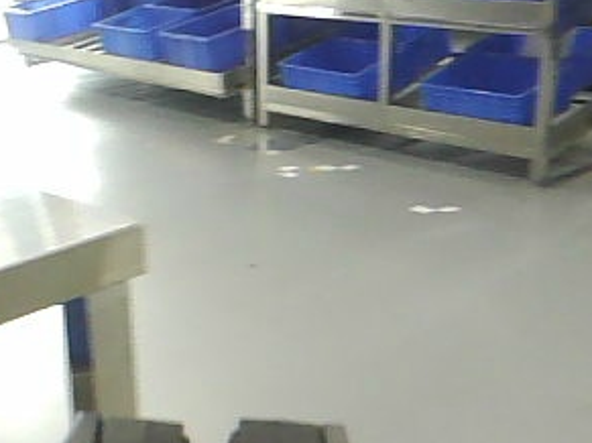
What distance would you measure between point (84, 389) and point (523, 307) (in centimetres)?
172.7

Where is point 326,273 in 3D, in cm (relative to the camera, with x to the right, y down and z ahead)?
(7.6, 13.1, 253.9)

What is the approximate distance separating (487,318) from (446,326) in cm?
10.0

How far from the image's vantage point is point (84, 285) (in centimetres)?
67.9

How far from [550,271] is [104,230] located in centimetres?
199.8

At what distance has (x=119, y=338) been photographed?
0.728 meters

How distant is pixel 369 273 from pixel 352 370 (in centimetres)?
52.9

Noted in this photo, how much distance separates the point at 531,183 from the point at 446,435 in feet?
5.140

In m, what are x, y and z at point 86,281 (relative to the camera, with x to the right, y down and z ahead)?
(-0.144, 0.041, 0.681)

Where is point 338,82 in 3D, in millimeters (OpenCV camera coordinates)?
(150, -500, 3695)

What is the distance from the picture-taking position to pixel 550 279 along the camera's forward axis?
248.9cm

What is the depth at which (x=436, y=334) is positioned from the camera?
2.198m

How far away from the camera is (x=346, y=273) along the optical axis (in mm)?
2537

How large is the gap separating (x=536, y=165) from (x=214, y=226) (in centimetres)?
103.3

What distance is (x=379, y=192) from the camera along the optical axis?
3.174 meters

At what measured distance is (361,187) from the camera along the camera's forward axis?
3.222 m

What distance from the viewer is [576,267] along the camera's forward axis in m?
2.561

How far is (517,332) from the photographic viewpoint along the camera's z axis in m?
2.210
